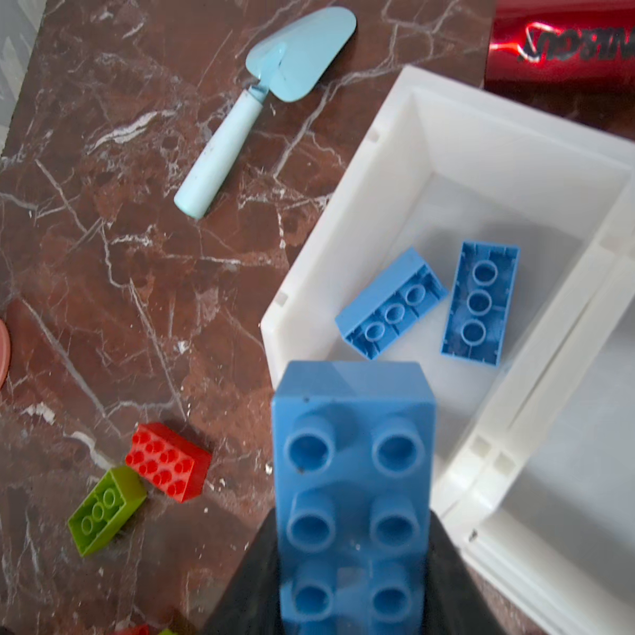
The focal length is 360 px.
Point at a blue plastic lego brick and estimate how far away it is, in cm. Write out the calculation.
Location: (404, 292)
Opposite edges: (348, 343), (430, 269)
Size in the image = sqrt((430 - 348)^2 + (343 - 269)^2) = 110 px
Actual size ≈ 6.4 cm
Distance from the camera = focal length * actual size / size in the image = 360 * 6.4 / 110 = 20.9 cm
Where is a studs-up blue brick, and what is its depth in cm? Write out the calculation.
Location: (351, 411)
Opposite edges: (275, 498), (429, 498)
Size in the image = 429 - 275 = 154 px
Actual size ≈ 3.1 cm
Distance from the camera = focal length * actual size / size in the image = 360 * 3.1 / 154 = 7.2 cm
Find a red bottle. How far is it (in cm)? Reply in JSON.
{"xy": [595, 45], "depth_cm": 17.7}
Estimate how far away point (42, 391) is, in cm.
36.5
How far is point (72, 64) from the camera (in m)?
0.416
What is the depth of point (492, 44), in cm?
19.2
